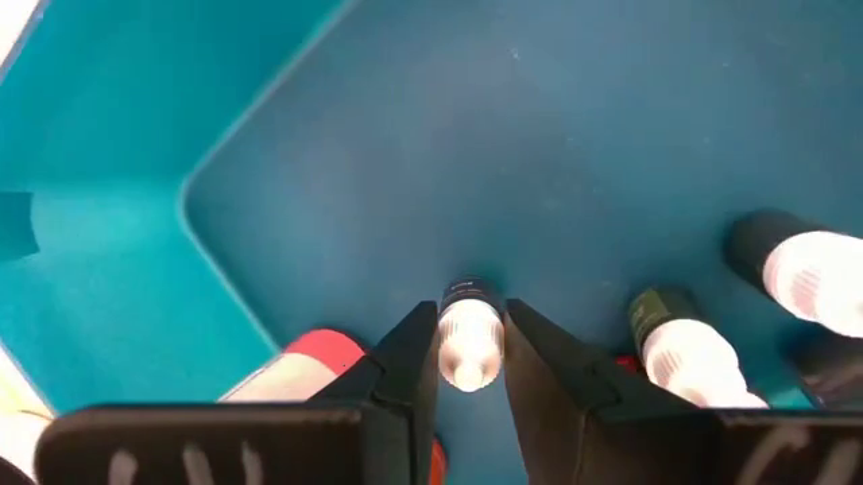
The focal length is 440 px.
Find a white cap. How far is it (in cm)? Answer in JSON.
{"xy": [813, 267], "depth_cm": 8.1}
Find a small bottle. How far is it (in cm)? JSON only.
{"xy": [468, 322], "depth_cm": 9.5}
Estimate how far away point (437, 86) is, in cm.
12.3
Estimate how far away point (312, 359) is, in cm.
13.2
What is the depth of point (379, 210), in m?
0.138
